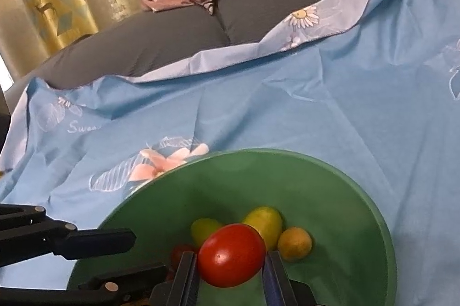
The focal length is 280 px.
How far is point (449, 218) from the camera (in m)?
0.197
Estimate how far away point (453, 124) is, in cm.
27.7
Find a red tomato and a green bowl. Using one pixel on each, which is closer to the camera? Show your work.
Red tomato: at (233, 254), depth ≈ 10.9 cm
Green bowl: at (347, 270), depth ≈ 17.4 cm
Compare the depths: 10.9 < 17.4
Closer: red tomato
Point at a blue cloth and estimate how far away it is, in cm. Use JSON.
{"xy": [427, 96], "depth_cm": 33.3}
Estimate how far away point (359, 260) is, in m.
0.155
